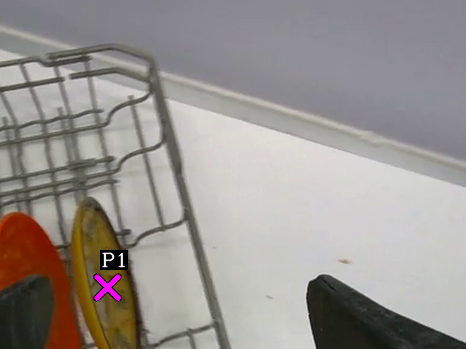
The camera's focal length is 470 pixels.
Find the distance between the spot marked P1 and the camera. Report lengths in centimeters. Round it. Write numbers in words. thirty-eight centimetres
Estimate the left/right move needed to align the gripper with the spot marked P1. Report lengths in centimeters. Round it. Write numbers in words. left by seven centimetres
